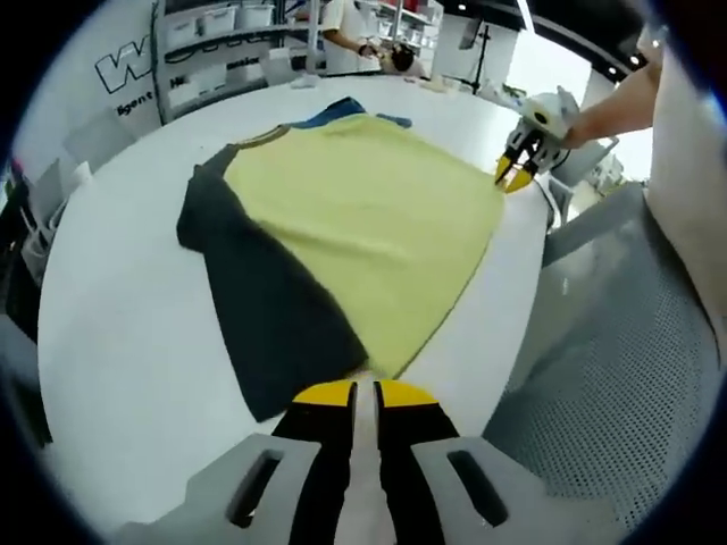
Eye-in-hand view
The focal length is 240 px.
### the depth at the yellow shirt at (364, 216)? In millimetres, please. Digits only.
246

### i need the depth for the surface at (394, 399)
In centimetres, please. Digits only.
8.8

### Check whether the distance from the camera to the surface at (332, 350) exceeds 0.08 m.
Yep.

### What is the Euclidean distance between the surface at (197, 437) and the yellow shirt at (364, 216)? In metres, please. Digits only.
0.250

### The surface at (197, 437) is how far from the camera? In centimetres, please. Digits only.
10.4

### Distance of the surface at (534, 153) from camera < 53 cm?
Yep.

